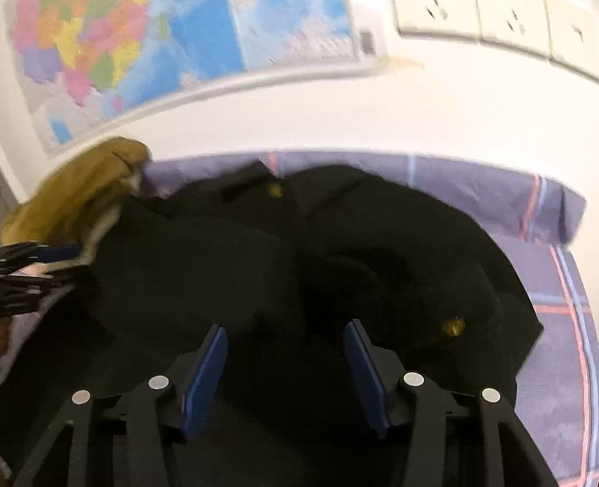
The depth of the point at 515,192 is 23.0 centimeters.
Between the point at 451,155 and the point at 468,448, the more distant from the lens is the point at 451,155.
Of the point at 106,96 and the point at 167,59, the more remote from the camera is the point at 106,96.
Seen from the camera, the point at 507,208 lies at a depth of 24.1 centimeters.
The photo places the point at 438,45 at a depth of 18.6 centimeters.
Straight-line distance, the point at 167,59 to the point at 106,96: 17.3 centimeters.
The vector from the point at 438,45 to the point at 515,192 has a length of 17.0 centimeters.
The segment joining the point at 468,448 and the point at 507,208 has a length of 28.1 centimeters.
